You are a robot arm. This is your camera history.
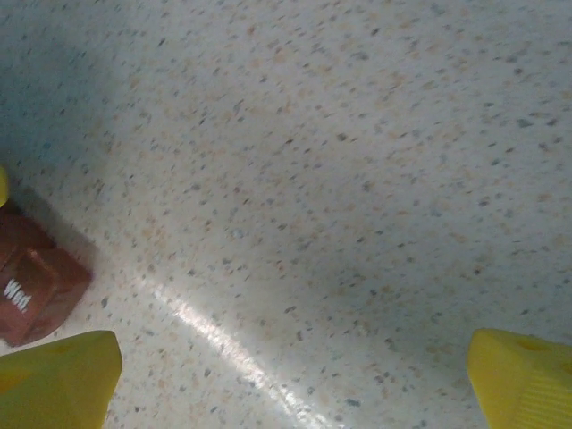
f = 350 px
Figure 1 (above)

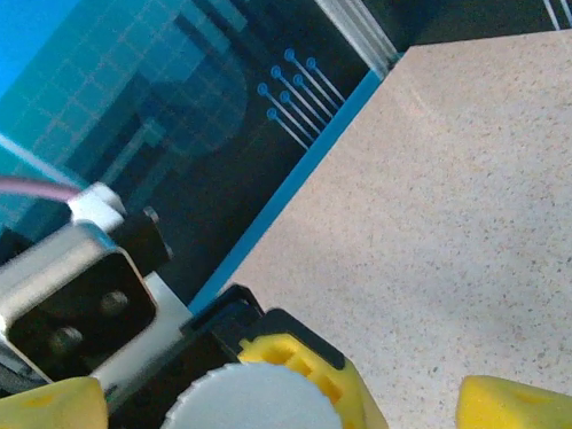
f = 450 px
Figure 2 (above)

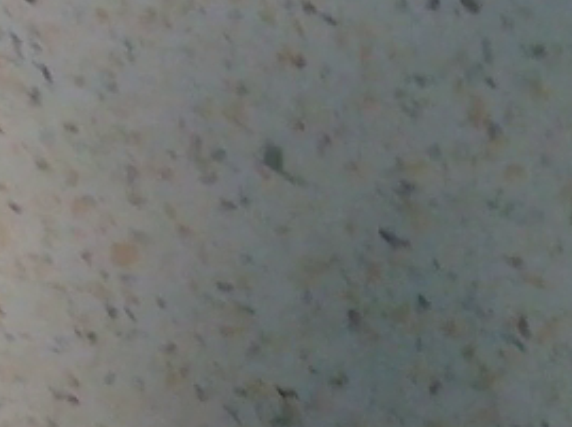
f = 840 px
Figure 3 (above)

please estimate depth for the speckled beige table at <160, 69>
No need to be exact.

About 0.13 m.

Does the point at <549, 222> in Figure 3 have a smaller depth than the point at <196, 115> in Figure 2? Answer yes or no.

Yes.

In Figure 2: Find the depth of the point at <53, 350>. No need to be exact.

About 0.14 m.

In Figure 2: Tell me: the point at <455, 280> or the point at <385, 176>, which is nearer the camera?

The point at <455, 280>.

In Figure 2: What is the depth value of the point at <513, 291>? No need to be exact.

About 0.38 m.

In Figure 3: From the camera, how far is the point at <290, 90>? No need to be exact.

About 0.13 m.

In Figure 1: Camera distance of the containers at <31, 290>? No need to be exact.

About 0.15 m.

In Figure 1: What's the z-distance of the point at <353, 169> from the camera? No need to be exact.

About 0.15 m.

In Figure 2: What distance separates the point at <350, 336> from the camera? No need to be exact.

About 0.48 m.

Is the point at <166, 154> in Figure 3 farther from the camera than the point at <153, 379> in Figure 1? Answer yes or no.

No.

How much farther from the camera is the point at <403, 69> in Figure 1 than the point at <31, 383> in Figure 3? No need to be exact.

0.02 m.

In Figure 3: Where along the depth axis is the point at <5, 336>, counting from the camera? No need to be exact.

About 0.13 m.

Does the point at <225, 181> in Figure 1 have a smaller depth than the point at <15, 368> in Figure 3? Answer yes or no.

No.

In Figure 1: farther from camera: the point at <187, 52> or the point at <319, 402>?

The point at <187, 52>.

